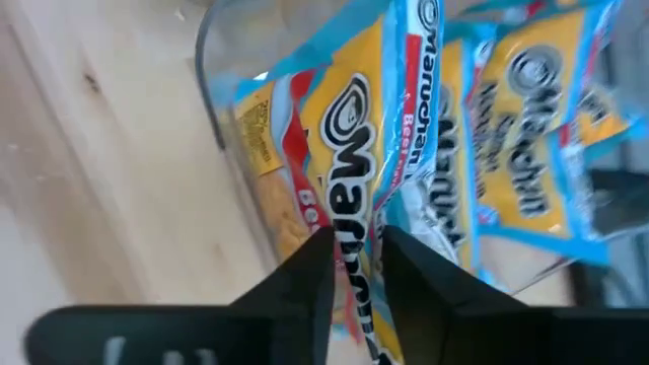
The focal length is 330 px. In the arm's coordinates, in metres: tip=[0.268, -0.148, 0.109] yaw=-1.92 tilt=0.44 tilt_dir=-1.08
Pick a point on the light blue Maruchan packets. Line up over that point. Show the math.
Light blue Maruchan packets: at (385, 152)
Spot straight below the gripper: (360, 240)
Gap right in the image ≈ -0.001 m
Gap up in the image ≈ 0.028 m
Image right, in the arm's axes = (cos(yaw), sin(yaw)) = (cos(-1.92), sin(-1.92)) = (-0.342, -0.940)
Image up, in the arm's axes = (-sin(yaw), cos(yaw)) = (0.940, -0.342)
Move = gap right × image right + gap up × image up = -0.001 × (-0.342, -0.940) + 0.028 × (0.940, -0.342) = (0.027, -0.009) m
Target = tip + move = (0.268, -0.148) + (0.027, -0.009) = (0.295, -0.157) m
Length of the move = √(0.027² + (-0.009)²) = 0.028 m
Lined up already (within 0.02 m)? 0.028 ≥ 0.02, so no
